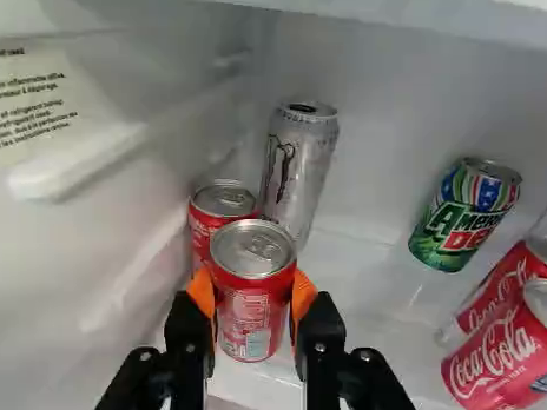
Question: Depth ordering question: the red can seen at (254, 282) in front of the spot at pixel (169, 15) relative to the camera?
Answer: Yep

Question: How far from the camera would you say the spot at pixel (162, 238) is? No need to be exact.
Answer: Roughly 20 cm from the viewpoint.

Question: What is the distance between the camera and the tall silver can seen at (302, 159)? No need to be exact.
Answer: Maybe 26 cm.

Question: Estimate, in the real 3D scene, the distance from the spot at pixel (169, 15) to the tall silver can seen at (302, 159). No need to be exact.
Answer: 15 cm

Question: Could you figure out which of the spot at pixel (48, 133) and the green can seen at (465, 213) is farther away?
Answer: My answer is the green can seen at (465, 213).

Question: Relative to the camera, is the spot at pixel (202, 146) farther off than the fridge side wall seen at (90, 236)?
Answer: Yep

